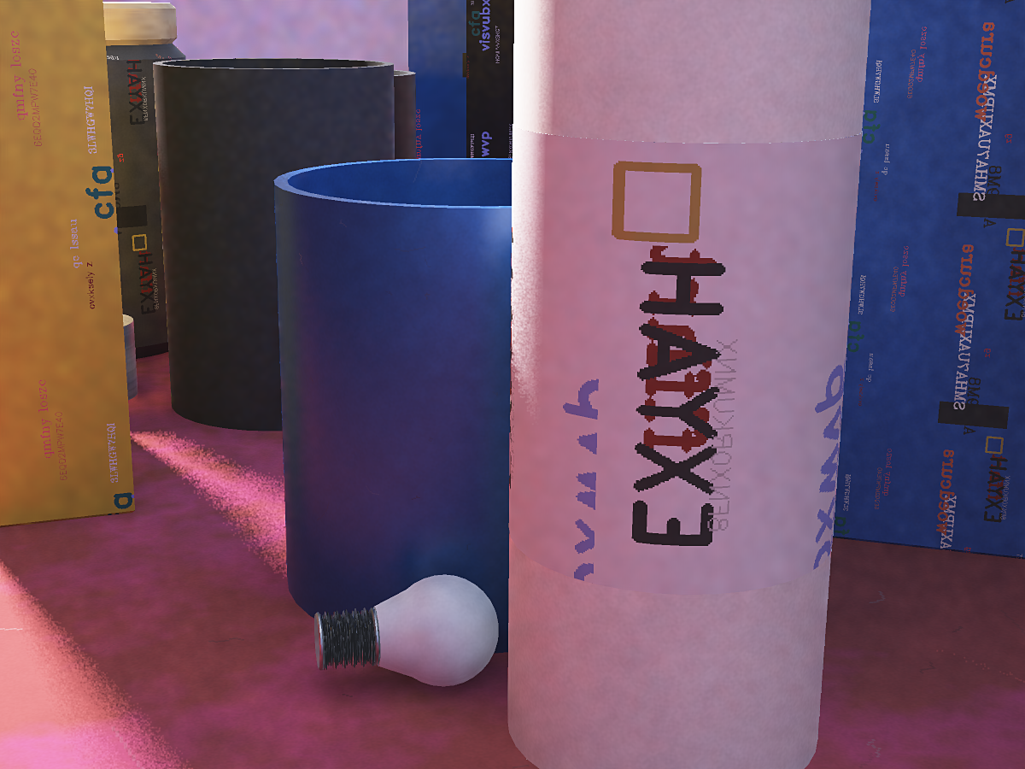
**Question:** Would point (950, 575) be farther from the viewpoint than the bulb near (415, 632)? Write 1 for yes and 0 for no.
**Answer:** 1

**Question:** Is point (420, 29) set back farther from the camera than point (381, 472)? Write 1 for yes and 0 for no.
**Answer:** 1

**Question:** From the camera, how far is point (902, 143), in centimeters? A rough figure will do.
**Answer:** 35 cm

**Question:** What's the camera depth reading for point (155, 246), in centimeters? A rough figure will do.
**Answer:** 54 cm

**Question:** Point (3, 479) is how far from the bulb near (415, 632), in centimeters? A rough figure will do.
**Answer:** 15 cm

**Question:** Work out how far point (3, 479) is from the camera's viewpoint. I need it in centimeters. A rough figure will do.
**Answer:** 37 cm

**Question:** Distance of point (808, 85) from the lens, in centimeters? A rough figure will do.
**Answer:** 22 cm

